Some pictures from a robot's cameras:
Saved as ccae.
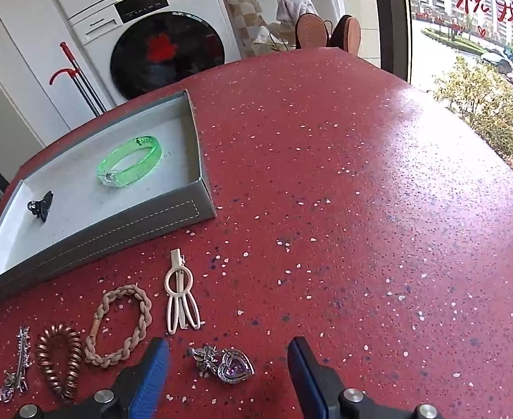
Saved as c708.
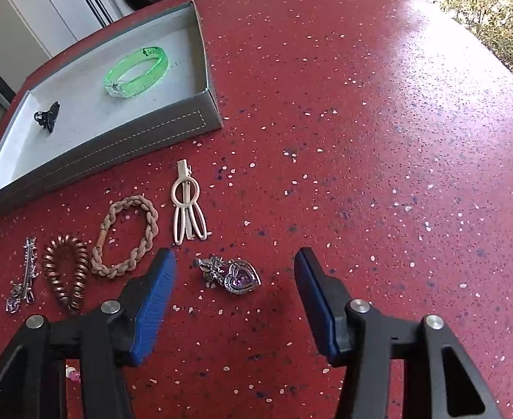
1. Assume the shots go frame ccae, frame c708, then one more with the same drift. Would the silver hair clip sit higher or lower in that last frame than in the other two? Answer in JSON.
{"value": "higher"}
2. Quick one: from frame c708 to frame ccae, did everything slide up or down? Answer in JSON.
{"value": "down"}
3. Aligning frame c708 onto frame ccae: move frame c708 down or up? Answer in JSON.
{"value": "down"}
